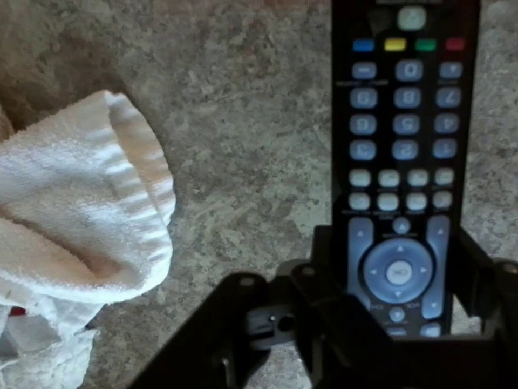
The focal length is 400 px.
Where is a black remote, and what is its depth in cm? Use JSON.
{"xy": [402, 41], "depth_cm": 12.7}
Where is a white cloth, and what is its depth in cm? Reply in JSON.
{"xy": [74, 200], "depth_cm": 20.9}
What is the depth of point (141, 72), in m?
0.208
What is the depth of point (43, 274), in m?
0.210
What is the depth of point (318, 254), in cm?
13.7
